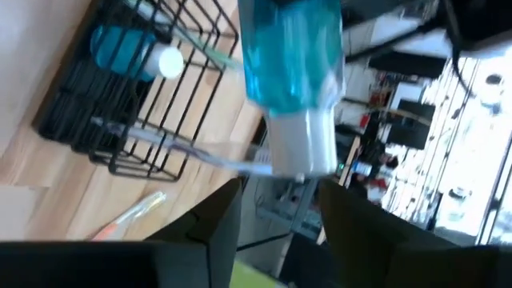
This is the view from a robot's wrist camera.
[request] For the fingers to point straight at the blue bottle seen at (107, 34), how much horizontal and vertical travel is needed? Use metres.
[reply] 0.133 left and 0.066 up
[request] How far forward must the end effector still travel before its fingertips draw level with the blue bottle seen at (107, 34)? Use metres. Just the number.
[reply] 0.133
